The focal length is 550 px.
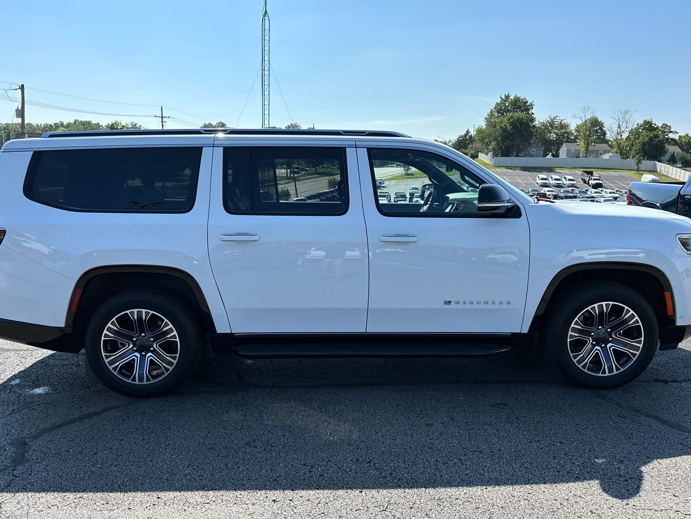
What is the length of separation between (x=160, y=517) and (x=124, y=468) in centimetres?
62

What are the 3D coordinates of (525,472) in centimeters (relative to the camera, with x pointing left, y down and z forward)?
(-107, 127, 327)

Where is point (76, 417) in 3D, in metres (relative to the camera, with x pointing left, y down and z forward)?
(1.98, 1.16, 4.02)

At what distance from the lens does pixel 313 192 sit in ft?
14.0

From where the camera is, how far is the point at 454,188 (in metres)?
4.30

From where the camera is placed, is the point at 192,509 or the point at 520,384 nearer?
the point at 192,509

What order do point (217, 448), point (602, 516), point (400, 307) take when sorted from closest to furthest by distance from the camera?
point (602, 516) < point (217, 448) < point (400, 307)

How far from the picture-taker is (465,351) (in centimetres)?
422

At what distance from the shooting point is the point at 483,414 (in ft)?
13.3

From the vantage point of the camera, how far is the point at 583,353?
439cm

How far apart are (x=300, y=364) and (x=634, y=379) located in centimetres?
289

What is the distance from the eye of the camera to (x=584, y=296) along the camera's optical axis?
168 inches

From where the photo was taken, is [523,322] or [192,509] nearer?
[192,509]

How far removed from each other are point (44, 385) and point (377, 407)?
2847mm

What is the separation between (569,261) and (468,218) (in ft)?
2.72

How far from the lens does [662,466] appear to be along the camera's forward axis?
11.0ft

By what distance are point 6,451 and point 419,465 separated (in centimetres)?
266

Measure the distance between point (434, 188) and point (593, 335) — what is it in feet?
5.62

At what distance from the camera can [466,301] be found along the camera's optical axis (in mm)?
4226

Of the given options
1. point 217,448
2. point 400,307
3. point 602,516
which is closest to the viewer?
point 602,516

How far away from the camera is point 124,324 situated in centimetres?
428

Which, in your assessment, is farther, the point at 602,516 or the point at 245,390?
the point at 245,390

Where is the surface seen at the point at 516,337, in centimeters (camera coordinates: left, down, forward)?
(-134, 61, 433)
